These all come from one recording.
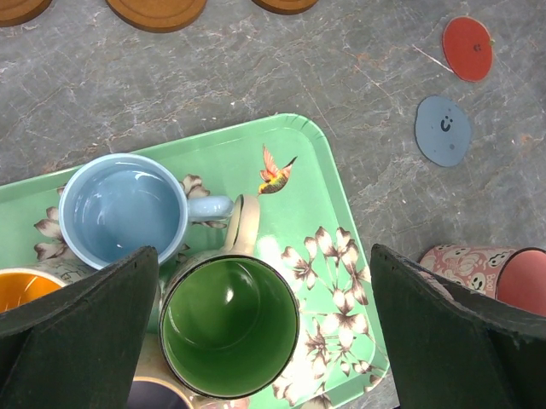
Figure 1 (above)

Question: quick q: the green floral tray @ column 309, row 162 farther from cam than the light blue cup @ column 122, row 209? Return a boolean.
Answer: True

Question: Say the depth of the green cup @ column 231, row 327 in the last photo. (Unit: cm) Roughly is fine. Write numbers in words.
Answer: Thirty-six centimetres.

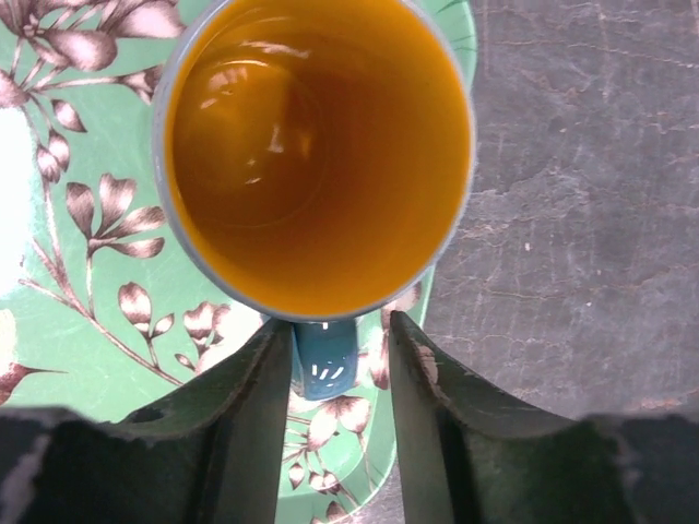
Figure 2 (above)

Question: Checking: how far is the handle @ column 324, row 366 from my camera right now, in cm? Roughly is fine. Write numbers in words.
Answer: Fifteen centimetres.

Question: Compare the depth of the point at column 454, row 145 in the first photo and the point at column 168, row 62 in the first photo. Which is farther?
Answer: The point at column 454, row 145 in the first photo.

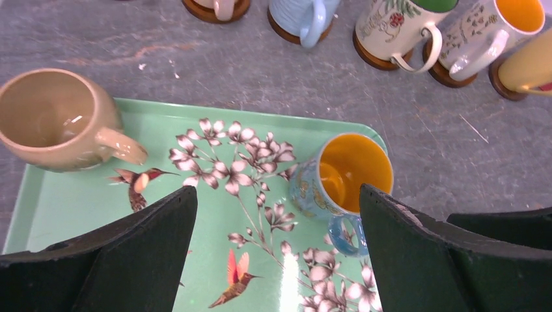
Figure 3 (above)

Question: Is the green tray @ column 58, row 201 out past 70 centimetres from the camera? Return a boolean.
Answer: False

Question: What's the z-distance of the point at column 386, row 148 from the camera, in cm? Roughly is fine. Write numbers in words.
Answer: Forty-three centimetres.

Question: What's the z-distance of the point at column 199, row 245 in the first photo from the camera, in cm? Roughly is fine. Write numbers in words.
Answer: Thirty-seven centimetres.

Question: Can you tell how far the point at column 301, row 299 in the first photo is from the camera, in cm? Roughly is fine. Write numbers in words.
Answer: Thirty-nine centimetres.

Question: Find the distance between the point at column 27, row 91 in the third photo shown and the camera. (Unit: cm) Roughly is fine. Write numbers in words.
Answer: Twenty-seven centimetres.

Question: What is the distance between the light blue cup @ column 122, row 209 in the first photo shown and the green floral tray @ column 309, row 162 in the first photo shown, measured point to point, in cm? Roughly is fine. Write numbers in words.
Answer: Twenty centimetres.

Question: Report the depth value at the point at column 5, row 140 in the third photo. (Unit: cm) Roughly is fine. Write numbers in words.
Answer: Twenty-four centimetres.

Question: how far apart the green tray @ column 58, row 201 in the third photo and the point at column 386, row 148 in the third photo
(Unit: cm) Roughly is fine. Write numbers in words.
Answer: Forty-four centimetres.

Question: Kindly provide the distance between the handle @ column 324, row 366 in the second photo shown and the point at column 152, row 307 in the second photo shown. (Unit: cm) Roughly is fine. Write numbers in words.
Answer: Eleven centimetres.

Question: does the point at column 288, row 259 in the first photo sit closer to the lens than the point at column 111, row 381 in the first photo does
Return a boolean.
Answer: False

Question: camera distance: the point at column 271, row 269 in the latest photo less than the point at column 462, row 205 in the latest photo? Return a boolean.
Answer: True

